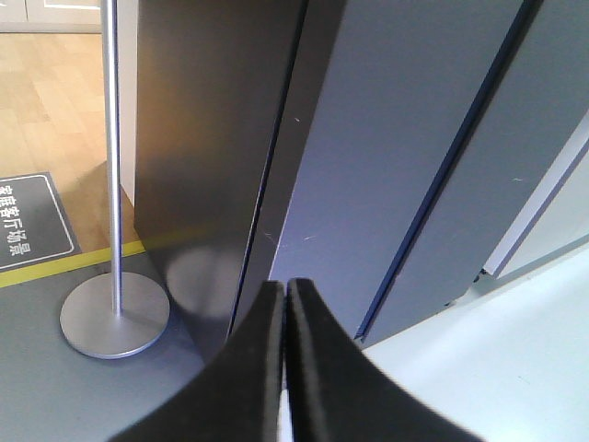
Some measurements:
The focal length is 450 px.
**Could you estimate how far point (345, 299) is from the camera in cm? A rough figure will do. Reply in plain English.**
The camera is separated from point (345, 299) by 104 centimetres.

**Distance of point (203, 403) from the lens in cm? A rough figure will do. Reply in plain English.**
The camera sees point (203, 403) at a depth of 6 centimetres.

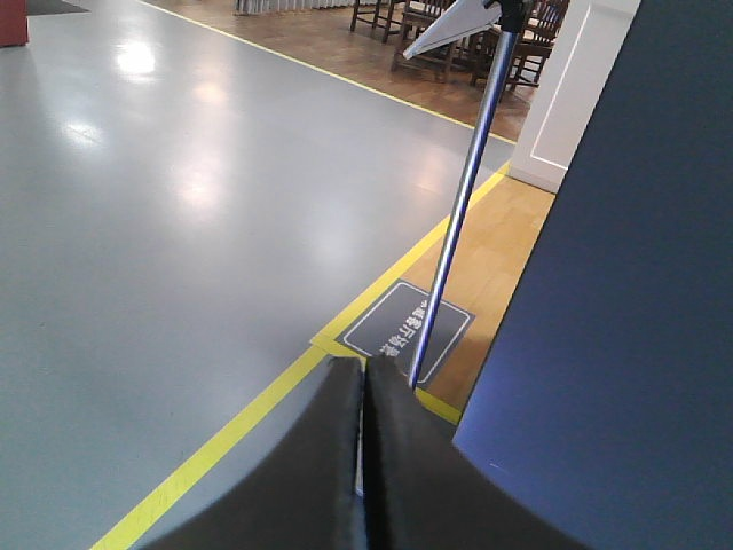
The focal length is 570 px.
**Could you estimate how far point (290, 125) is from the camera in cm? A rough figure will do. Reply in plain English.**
The camera is separated from point (290, 125) by 311 centimetres.

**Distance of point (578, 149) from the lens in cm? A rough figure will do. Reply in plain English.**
The camera sees point (578, 149) at a depth of 52 centimetres.

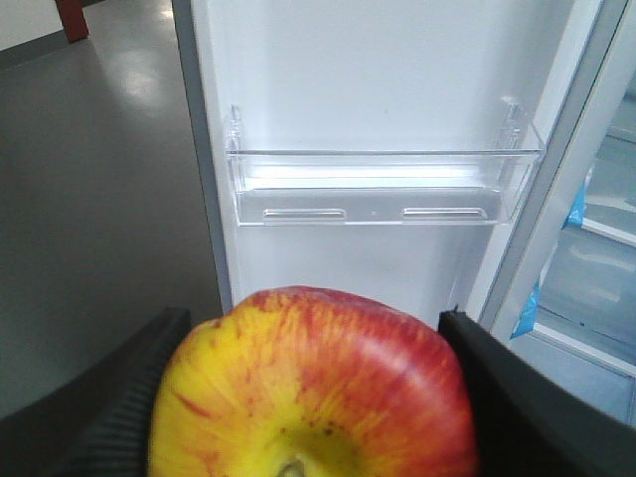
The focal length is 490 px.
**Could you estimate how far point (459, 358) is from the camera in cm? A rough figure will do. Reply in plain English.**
The camera is separated from point (459, 358) by 10 centimetres.

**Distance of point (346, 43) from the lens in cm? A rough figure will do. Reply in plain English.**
The camera sees point (346, 43) at a depth of 43 centimetres.

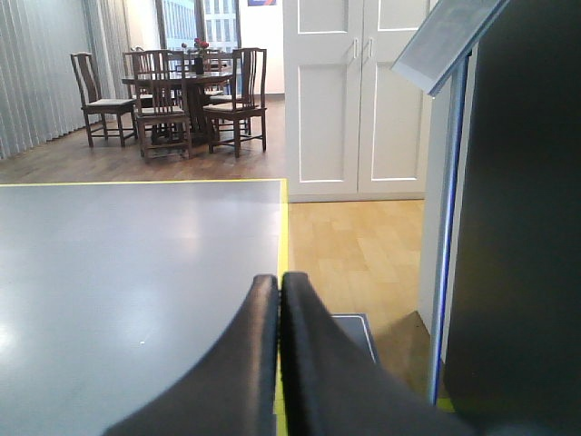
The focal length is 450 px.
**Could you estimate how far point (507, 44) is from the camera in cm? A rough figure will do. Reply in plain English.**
The camera is separated from point (507, 44) by 94 centimetres.

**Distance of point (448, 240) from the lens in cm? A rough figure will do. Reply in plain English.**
The camera sees point (448, 240) at a depth of 85 centimetres.

